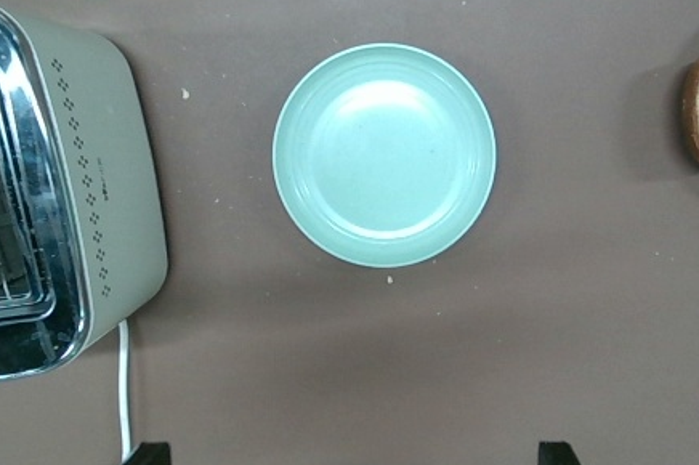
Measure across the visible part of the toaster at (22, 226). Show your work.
Physical size ≈ 23.7 cm
Edges: (22, 15), (22, 376)
Size in the image = 376 - 15 = 361 px
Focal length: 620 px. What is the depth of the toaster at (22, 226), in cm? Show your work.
Distance from the camera = focal length · physical size / size in the image = 620 · 23.7 / 361 = 40.7 cm
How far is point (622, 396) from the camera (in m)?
0.623
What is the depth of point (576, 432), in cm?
62.8
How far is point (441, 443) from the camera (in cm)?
62.6
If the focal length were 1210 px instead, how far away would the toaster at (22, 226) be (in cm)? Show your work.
Distance from the camera = focal length · physical size / size in the image = 1210 · 23.7 / 361 = 79.4 cm
